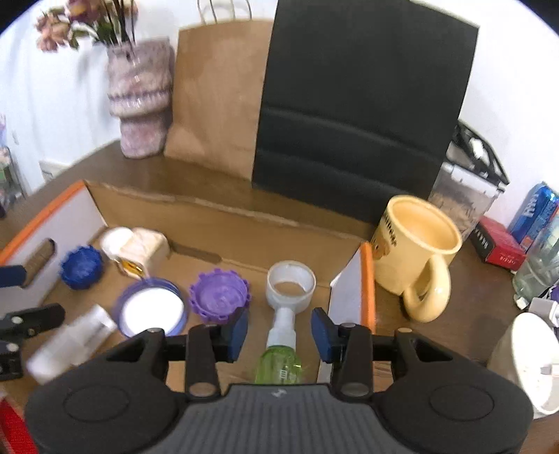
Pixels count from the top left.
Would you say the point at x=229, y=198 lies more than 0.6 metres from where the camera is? No.
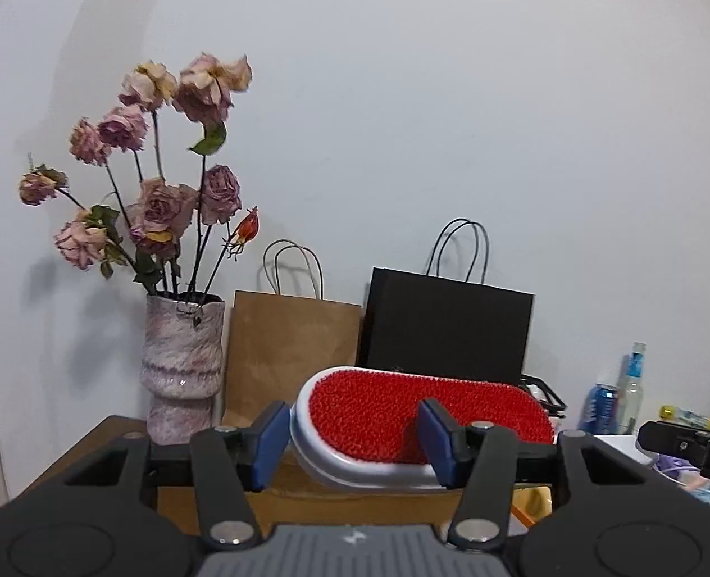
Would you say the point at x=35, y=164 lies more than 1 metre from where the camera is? No.
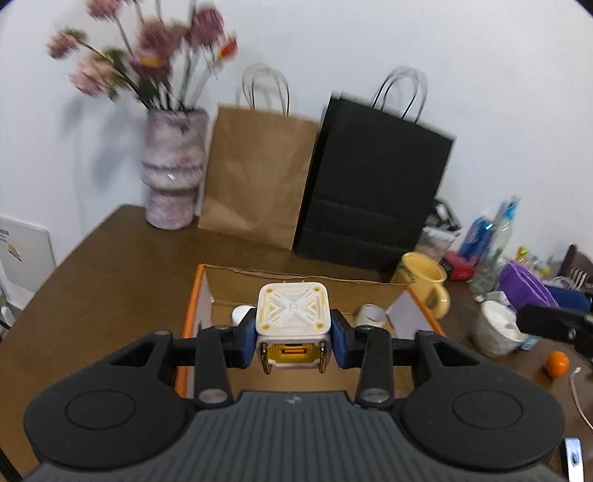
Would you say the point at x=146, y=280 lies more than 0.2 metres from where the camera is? Yes.
